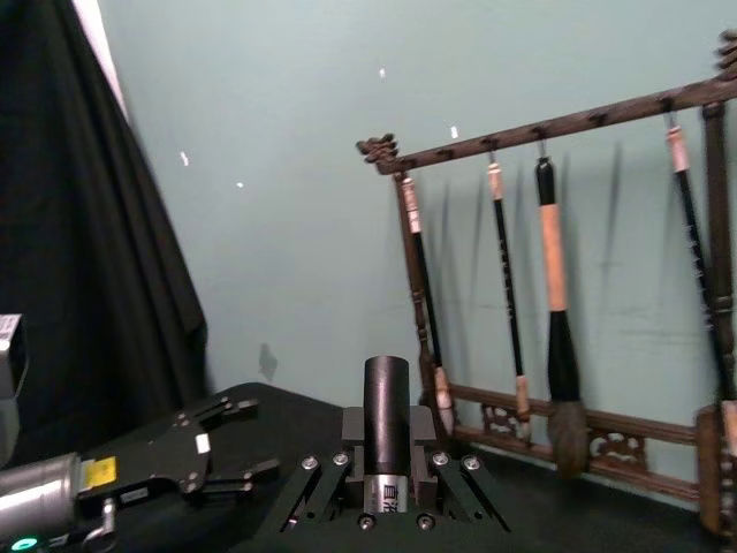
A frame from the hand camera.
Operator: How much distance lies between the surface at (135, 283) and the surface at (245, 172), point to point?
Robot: 37.9 cm
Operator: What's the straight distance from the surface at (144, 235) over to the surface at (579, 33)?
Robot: 86.6 cm
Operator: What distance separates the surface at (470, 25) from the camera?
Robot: 41.9 cm
